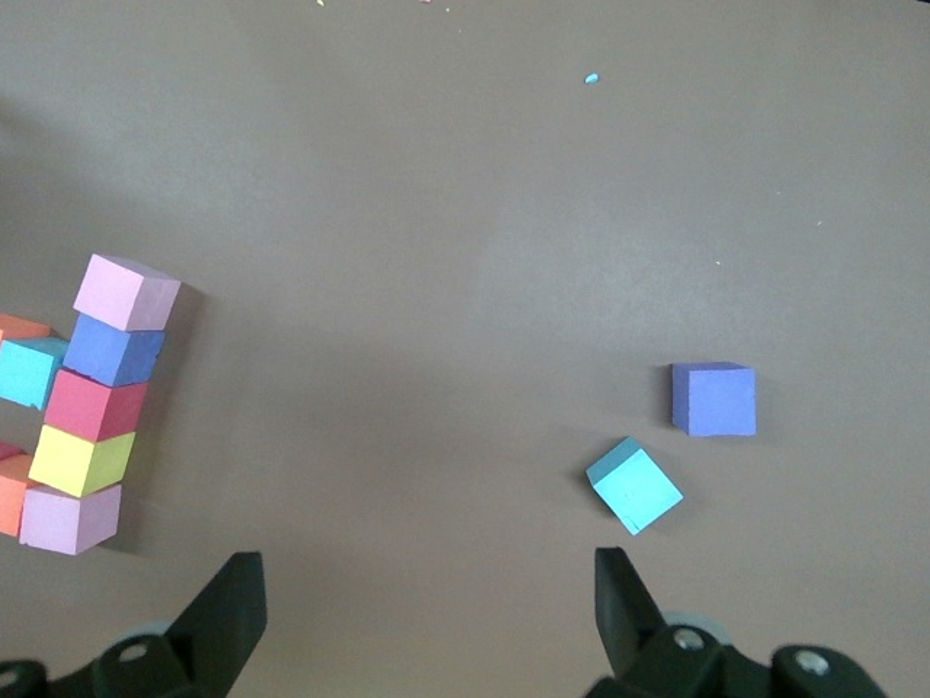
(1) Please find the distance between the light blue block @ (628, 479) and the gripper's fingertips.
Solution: Distance is 396 millimeters.
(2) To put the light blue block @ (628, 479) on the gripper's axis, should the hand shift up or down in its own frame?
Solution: Go down.
